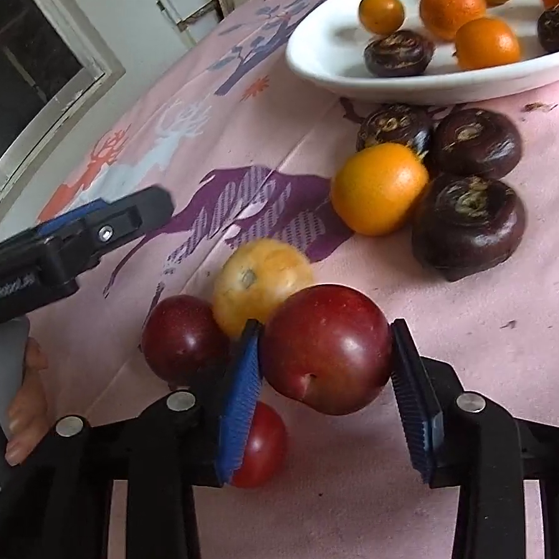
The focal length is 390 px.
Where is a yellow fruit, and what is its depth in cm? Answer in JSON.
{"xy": [262, 281], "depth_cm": 14.0}
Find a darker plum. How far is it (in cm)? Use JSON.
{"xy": [181, 338], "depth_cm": 14.2}
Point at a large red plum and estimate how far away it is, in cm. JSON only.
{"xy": [325, 357], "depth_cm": 9.7}
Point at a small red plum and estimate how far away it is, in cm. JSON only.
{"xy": [266, 443], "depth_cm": 10.6}
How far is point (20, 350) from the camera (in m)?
0.132
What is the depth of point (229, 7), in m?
1.314
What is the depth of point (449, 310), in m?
0.133
